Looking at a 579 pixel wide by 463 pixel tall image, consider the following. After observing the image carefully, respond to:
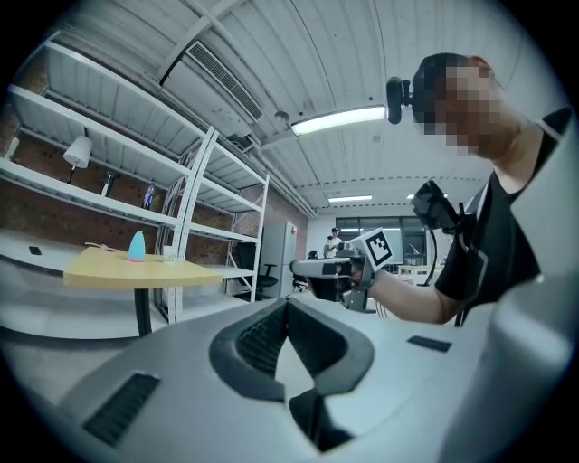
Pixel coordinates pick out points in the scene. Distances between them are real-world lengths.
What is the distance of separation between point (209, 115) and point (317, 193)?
3448mm

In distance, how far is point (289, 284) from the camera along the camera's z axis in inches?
106.02

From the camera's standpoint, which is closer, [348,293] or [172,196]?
[348,293]

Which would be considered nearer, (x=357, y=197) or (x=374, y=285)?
(x=374, y=285)

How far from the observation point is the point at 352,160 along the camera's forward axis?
251.3 cm

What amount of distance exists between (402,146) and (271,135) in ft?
7.800

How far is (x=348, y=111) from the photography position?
1.215m

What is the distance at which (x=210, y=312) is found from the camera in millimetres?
1134

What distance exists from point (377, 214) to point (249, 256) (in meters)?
4.628

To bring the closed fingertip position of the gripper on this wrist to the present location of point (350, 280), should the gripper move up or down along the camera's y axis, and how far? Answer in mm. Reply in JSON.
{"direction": "down", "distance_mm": 40}

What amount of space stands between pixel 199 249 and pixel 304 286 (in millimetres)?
2644

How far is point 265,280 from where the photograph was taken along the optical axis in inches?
76.32

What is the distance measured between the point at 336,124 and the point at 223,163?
1492 mm

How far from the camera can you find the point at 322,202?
4.711 metres

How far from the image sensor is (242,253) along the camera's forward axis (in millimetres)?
2092

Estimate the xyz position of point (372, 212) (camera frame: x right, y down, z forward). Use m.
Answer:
(3.087, -0.680, 4.569)

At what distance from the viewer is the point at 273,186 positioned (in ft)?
10.709

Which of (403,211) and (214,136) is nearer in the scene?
(214,136)

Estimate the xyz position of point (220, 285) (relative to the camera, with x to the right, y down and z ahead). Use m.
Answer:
(-1.005, 0.811, 1.815)

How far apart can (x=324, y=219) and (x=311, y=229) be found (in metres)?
0.639

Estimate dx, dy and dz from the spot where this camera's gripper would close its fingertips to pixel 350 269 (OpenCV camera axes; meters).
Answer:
(0.106, 0.020, 0.125)

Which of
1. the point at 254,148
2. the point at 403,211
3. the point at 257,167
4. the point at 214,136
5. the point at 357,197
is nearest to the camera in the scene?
the point at 214,136

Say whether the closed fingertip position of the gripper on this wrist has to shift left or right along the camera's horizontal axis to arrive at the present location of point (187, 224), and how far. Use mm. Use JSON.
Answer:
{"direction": "left", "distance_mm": 810}

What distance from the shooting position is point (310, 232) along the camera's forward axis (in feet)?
17.601

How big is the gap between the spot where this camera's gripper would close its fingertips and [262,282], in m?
1.901

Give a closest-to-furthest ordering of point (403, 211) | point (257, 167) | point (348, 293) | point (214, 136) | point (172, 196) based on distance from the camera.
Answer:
point (348, 293) < point (214, 136) < point (172, 196) < point (257, 167) < point (403, 211)

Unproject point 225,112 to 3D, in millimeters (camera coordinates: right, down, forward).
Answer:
(-812, -1527, 1348)
